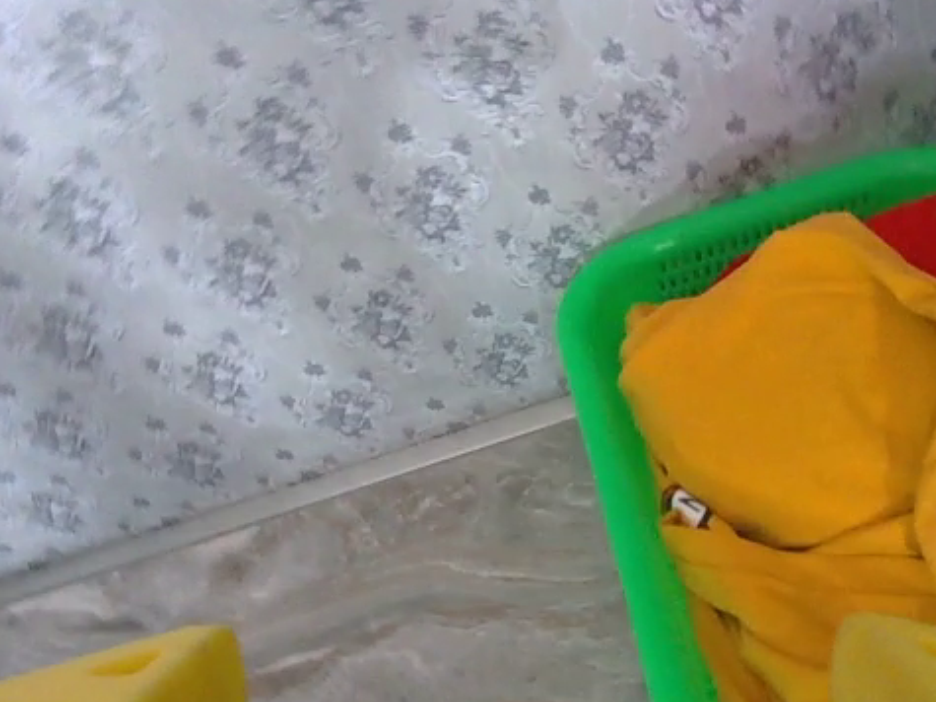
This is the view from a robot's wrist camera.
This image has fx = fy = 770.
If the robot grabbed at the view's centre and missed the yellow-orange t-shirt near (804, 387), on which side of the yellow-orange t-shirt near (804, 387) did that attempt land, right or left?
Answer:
Left
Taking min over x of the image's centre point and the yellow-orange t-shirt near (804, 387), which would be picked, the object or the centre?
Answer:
The centre
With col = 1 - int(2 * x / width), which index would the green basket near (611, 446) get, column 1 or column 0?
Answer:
Column 0
